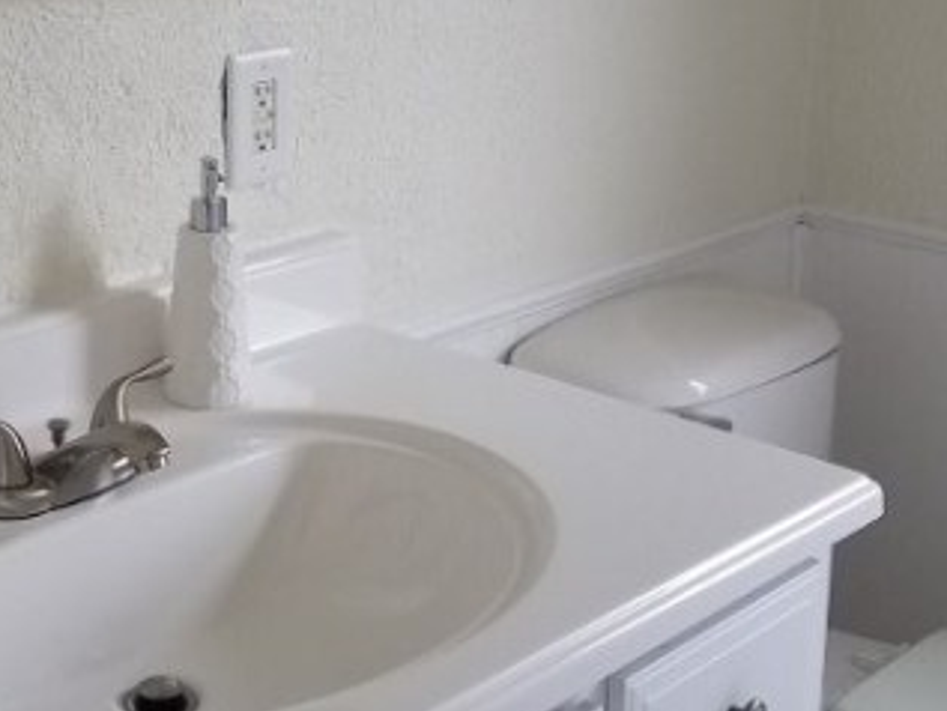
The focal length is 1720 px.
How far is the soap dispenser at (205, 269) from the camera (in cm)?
150.2
